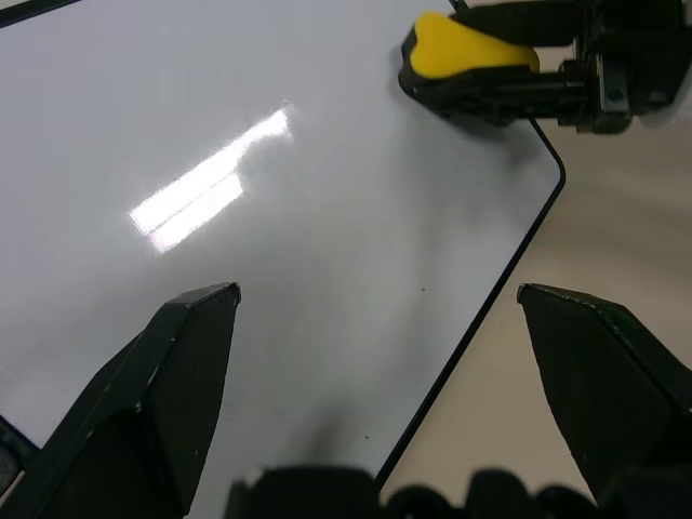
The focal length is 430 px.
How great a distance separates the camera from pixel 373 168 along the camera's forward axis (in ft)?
0.643

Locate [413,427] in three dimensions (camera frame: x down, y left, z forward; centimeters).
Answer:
(6.8, -2.8, 17.3)

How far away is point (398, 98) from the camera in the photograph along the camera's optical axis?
0.686ft

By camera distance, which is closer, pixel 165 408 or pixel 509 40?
pixel 165 408

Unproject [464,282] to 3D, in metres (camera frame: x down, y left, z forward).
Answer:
(0.010, -0.057, 0.205)

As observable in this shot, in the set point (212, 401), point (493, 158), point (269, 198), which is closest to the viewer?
point (212, 401)

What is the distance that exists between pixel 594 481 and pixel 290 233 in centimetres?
12.7

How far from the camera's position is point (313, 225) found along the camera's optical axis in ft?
0.575

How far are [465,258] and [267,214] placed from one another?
10.0 cm

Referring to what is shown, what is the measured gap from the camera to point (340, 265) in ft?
0.586

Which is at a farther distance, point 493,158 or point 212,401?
point 493,158

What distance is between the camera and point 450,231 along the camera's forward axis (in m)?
0.210

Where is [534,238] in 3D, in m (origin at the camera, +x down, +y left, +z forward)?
(-0.012, -0.101, 0.228)

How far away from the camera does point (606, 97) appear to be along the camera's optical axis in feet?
0.560

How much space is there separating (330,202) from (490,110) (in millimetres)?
87

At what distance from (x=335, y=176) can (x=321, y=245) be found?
0.032 meters

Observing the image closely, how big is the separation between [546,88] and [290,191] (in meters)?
0.119

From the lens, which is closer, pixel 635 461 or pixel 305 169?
pixel 635 461

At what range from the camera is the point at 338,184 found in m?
0.185

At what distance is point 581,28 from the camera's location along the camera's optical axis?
7.15 inches

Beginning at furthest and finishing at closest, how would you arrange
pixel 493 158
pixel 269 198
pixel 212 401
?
1. pixel 493 158
2. pixel 269 198
3. pixel 212 401

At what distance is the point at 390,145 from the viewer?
0.664ft
